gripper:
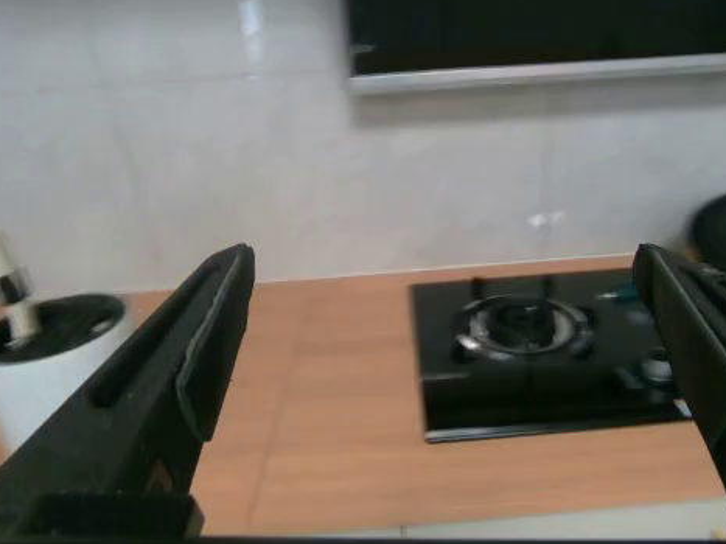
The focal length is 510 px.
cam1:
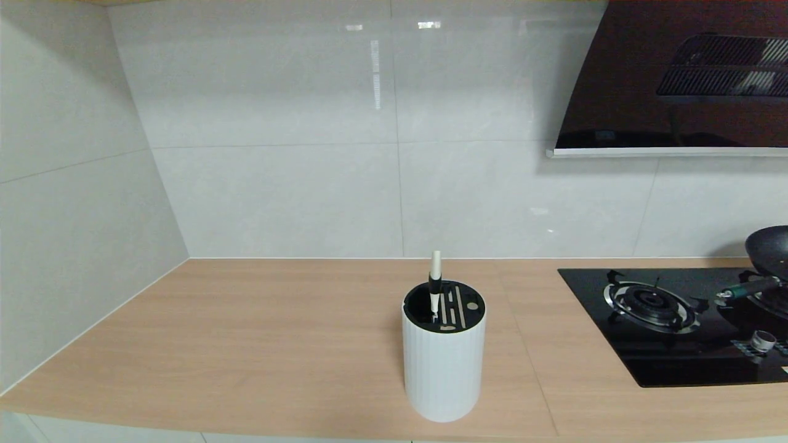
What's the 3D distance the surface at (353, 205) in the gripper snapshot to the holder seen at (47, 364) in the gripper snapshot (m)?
~0.633 m
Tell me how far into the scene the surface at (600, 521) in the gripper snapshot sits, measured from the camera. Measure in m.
~0.506 m
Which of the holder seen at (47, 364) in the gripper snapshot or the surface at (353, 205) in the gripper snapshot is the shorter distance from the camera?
the holder seen at (47, 364) in the gripper snapshot
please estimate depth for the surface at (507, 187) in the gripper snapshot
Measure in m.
~0.989 m
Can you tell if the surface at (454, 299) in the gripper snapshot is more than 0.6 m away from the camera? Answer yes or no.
yes
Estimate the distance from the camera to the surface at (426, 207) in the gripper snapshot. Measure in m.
~1.012 m
